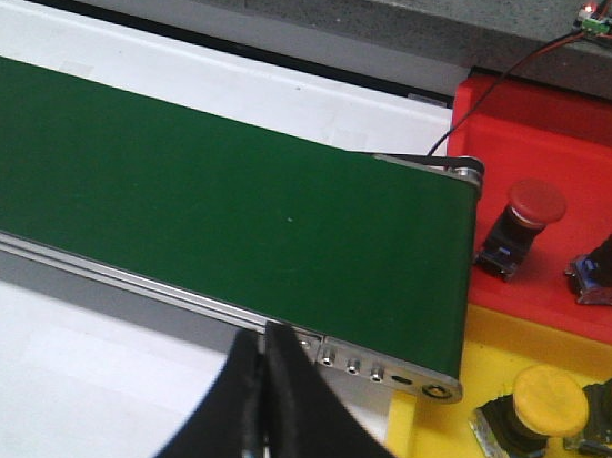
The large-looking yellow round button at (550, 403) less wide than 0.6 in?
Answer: no
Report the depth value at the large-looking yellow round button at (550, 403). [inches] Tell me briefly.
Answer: In camera coordinates, the large-looking yellow round button at (550, 403) has a depth of 11.2 in.
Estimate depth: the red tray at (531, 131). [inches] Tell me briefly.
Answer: The range from the camera to the red tray at (531, 131) is 20.5 in.
